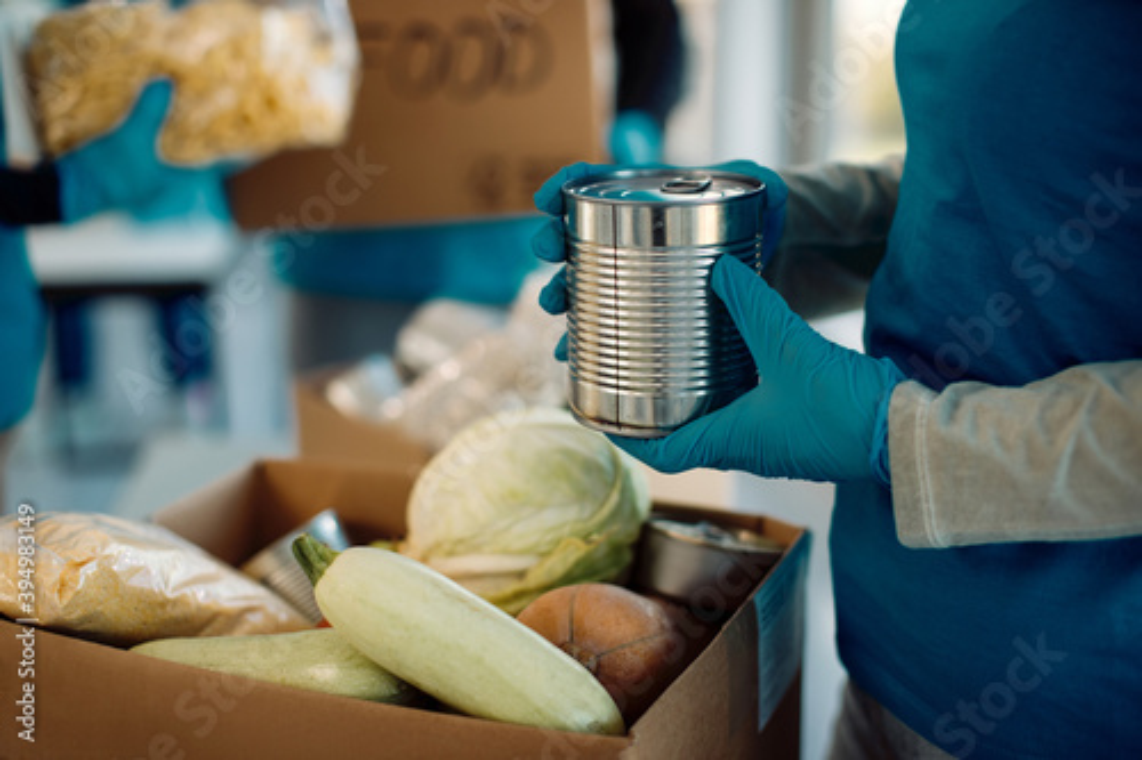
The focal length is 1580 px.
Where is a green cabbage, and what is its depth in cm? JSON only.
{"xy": [526, 507], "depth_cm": 94.7}
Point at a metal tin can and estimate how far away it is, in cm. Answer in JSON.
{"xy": [656, 295], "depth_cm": 75.4}
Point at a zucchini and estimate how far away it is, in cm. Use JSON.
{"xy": [453, 642], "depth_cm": 77.2}
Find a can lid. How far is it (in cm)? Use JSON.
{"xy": [663, 186], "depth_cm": 78.3}
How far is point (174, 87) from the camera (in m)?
1.353
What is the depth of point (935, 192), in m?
0.822
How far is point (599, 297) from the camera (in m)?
0.764
